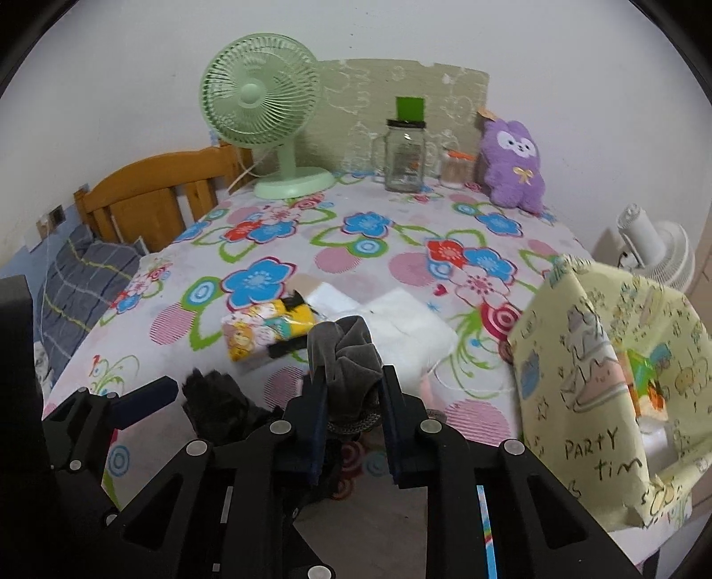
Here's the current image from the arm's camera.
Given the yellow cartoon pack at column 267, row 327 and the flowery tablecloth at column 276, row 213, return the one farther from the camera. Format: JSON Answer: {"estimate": "flowery tablecloth"}
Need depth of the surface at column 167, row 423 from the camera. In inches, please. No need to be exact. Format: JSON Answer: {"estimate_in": 6}
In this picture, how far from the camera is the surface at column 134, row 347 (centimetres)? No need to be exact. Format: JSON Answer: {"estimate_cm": 22}
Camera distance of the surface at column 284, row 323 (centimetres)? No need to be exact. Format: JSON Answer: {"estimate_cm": 21}
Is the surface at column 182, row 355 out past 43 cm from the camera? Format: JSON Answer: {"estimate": false}
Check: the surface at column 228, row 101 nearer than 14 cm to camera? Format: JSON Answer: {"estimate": false}
